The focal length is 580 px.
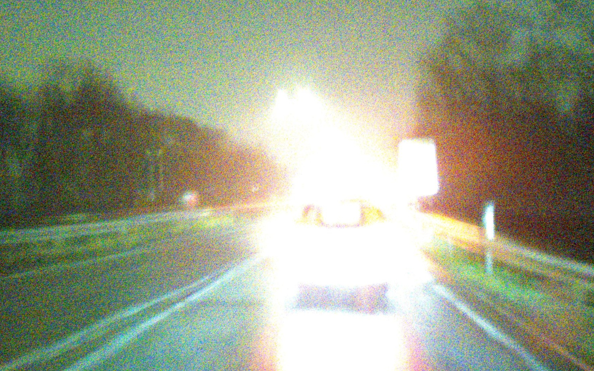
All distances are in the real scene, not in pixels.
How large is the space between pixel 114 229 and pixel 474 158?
2751 centimetres

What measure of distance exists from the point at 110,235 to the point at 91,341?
12.1m

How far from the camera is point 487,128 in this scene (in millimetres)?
38857

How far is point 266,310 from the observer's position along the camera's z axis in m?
7.90

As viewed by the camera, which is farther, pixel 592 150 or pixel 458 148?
pixel 458 148

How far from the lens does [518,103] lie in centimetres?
2111

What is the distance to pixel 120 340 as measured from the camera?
645 cm

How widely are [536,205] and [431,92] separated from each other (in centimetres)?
2351

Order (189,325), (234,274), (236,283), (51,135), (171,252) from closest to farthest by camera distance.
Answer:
(189,325), (236,283), (234,274), (171,252), (51,135)

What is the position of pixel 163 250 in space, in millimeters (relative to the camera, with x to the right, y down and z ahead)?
(-3945, 1824, 17332)

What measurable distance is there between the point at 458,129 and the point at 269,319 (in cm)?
3481

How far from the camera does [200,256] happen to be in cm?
1518

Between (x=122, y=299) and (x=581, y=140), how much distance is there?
13.5 meters

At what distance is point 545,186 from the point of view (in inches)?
662

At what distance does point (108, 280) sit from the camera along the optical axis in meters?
10.7

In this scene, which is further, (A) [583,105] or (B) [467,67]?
(B) [467,67]

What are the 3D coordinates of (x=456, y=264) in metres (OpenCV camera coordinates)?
(3.45, 1.63, 12.56)

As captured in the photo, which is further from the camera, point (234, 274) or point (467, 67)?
point (467, 67)

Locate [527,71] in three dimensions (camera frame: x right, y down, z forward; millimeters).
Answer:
(14789, -6970, 37193)

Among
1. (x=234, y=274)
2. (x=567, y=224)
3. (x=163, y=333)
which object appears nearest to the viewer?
(x=163, y=333)

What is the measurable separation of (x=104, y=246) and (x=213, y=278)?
7.50 meters

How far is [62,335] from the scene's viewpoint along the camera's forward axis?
261 inches

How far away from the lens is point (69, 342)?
6.25 metres
